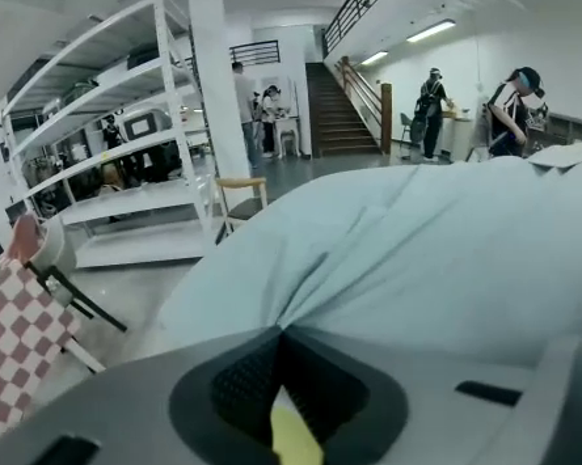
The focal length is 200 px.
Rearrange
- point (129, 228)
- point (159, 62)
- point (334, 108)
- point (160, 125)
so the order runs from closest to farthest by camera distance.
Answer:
point (159, 62) < point (160, 125) < point (129, 228) < point (334, 108)

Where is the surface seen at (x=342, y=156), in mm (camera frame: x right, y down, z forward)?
(963, -1398, 3484)

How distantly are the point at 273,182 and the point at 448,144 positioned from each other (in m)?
3.381

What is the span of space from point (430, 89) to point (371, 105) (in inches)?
57.58

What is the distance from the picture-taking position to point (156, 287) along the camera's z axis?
4.358 feet

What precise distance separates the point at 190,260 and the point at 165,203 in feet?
2.003

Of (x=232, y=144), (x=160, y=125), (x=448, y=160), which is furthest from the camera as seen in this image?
(x=448, y=160)

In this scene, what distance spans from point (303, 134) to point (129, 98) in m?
2.904

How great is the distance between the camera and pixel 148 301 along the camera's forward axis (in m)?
1.200

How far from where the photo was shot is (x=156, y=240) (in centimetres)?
161.8

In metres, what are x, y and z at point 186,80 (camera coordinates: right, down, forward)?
(-0.783, -1.174, 1.179)

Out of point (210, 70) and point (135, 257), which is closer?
point (210, 70)

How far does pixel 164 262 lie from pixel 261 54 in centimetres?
730.1

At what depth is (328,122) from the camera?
13.038ft

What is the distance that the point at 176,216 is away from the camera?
195.2cm

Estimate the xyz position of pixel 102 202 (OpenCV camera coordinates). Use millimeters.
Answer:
(-1792, -290, 1430)

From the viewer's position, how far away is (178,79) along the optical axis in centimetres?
111.1

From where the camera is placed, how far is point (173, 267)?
60.21 inches

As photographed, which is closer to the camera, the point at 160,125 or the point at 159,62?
the point at 159,62

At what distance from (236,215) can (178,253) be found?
0.598m

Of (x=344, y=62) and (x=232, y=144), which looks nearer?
(x=232, y=144)

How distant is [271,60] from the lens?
5.510 meters

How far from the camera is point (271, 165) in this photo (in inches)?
132.21
